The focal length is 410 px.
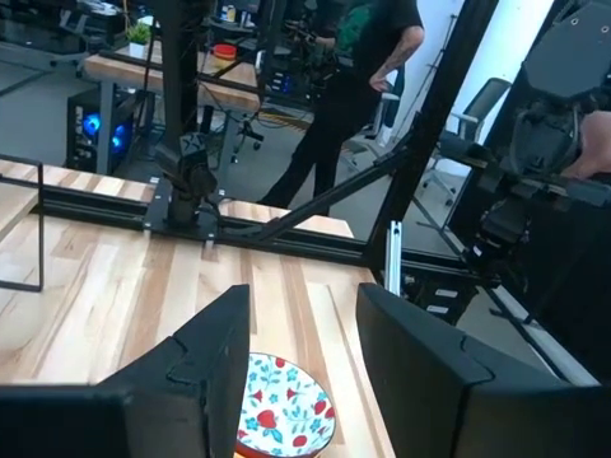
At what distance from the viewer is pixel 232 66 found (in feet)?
7.133

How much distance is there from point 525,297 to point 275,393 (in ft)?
8.337

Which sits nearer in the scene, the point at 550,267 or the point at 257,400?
the point at 257,400

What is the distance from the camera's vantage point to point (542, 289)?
2.450m

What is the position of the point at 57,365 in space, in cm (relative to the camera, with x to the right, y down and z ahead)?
(-26.8, 14.8, 42.0)

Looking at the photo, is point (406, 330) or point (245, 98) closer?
point (406, 330)

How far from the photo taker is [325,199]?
28.17 inches

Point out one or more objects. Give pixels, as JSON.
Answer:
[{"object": "person", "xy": [357, 76]}]

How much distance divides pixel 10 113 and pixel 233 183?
5.959 ft

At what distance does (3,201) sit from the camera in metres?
0.400

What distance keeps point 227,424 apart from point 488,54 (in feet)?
13.026

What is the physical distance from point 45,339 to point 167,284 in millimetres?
180

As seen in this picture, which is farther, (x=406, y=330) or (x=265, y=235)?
(x=265, y=235)

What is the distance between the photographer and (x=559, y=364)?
2.184 meters

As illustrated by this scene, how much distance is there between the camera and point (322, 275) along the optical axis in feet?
2.410

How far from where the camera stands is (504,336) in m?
2.333

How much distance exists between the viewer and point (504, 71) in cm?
325.7

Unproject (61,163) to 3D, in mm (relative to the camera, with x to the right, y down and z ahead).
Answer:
(-1591, -428, 2551)
